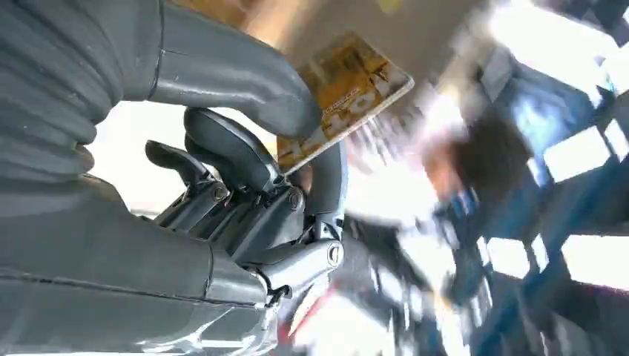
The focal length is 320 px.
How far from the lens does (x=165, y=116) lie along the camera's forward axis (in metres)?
0.43

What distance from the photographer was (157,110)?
41.2cm

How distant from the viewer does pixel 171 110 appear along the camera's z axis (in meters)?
0.43

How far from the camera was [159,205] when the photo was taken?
1.716 feet
